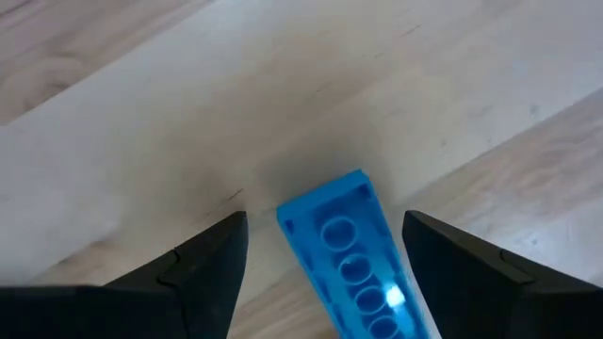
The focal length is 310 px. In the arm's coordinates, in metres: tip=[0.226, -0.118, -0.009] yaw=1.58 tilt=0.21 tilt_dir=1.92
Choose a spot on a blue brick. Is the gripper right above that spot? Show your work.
Blue brick: at (350, 253)
Where the gripper would land: (331, 225)
Gap right in the picture ≈ 0.006 m
Gap up in the picture ≈ -0.008 m
Picture right, in the arm's axes = (cos(yaw), sin(yaw)) = (cos(1.58), sin(1.58)) = (-0.009, 1.000)
Picture up, in the arm's axes = (-sin(yaw), cos(yaw)) = (-1.000, -0.009)
Move = gap right * picture right + gap up * picture up = 0.006 * (-0.009, 1.000) + (-0.008) * (-1.000, -0.009) = (0.008, 0.006) m
Goal = tip + move = (0.226, -0.118) + (0.008, 0.006) = (0.234, -0.112) m
Length of the move = sqrt(0.008^2 + 0.006^2) = 0.010 m
Lined up (within 0.02 m)? 0.010 < 0.02, so yes
